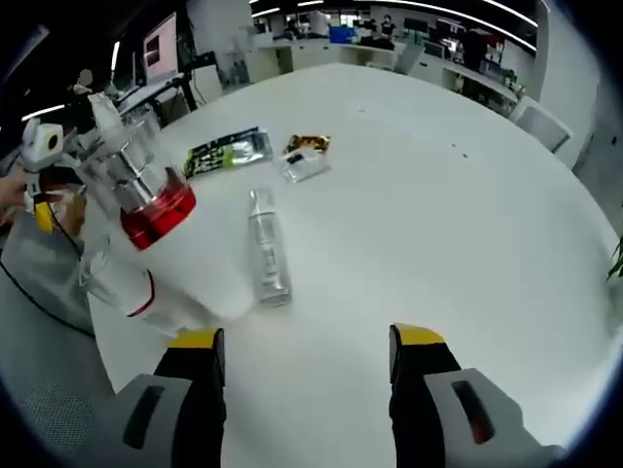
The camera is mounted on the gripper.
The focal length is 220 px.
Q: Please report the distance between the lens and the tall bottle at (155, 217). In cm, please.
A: about 7.5 cm
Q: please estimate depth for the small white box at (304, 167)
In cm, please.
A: about 28.8 cm
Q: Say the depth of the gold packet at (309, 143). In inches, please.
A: about 12.8 in
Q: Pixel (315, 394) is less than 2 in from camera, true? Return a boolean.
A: false
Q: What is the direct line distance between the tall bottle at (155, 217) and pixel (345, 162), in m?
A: about 0.263 m
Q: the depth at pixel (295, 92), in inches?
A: about 20.5 in
